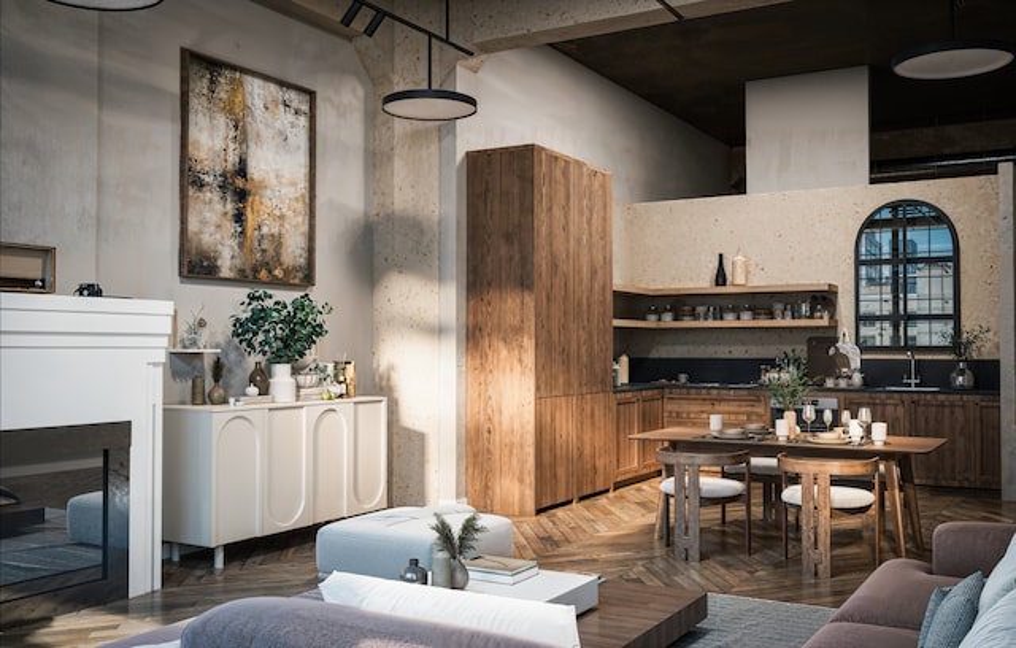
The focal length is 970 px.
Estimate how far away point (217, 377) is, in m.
6.76
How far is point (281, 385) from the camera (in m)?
6.97
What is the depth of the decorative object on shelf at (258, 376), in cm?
708.6
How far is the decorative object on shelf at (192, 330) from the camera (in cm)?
678.1
